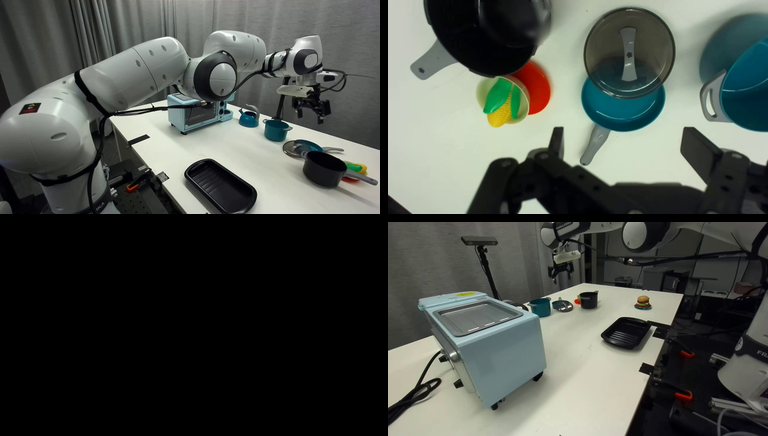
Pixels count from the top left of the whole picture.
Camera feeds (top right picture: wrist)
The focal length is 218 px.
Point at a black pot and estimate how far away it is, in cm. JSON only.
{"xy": [460, 50], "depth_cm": 25.4}
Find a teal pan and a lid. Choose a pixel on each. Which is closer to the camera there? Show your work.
Teal pan: at (622, 116), depth ≈ 34.5 cm
Lid: at (629, 53), depth ≈ 26.4 cm
Depths: 26.4 < 34.5
Closer to the camera: lid
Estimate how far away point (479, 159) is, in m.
0.458
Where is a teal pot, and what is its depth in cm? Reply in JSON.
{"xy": [720, 56], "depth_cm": 23.1}
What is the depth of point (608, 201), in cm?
7.6
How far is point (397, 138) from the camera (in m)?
0.460
